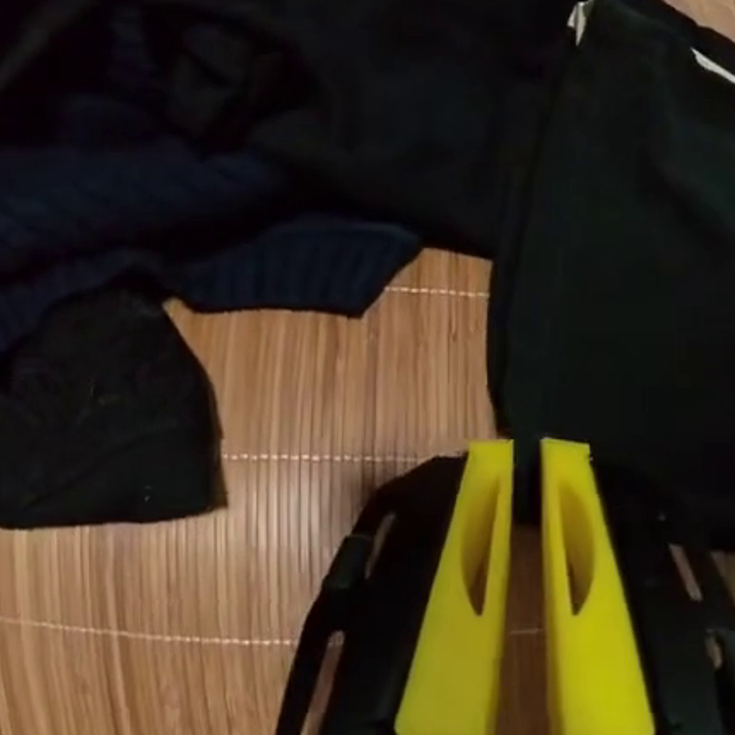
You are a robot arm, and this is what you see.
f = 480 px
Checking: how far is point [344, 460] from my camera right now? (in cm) 22.0 cm
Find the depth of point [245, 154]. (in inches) 8.4 in
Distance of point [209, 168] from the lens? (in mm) 210 mm
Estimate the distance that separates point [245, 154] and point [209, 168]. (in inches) 0.7 in
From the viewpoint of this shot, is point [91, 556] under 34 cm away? yes
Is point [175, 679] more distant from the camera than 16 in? no
